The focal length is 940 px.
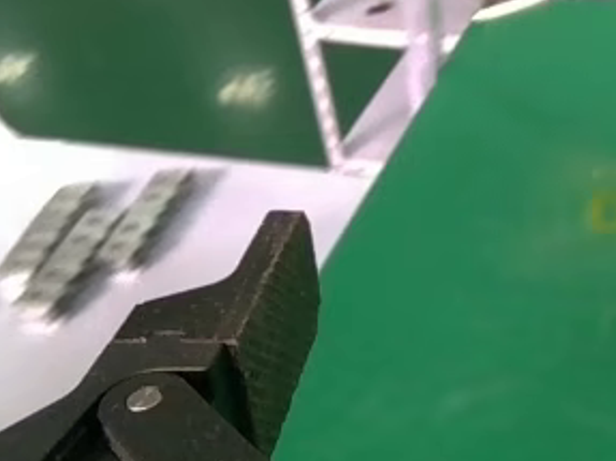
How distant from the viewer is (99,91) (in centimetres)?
261.4

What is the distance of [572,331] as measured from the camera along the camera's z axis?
1.618 feet

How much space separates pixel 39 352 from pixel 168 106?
1.85 metres

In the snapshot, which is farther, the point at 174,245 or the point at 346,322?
the point at 174,245

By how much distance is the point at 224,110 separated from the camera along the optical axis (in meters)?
2.45

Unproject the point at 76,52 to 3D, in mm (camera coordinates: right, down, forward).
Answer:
(-620, -500, 2799)

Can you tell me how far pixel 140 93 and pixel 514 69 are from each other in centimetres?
196.0

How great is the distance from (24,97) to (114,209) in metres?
1.94

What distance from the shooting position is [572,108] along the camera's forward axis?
2.157ft

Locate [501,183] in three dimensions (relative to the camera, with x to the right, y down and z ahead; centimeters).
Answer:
(12.6, -3.1, 60.2)

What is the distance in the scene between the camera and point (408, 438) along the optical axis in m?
0.46

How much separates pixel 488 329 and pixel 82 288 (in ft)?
1.16

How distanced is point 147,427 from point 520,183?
515mm

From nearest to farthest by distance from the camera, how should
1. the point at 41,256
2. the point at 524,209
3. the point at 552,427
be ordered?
the point at 552,427 → the point at 524,209 → the point at 41,256

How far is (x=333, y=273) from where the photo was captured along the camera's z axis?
564 mm

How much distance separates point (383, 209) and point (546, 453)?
0.21 m

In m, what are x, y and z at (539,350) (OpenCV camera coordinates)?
(0.122, 0.064, 0.487)

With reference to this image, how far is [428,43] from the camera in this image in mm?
727

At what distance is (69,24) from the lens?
2.93 m

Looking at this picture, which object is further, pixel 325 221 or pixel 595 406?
pixel 325 221

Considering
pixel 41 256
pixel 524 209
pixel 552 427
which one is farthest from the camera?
pixel 41 256

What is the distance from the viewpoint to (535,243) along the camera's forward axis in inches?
21.75

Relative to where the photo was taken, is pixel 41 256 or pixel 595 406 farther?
pixel 41 256
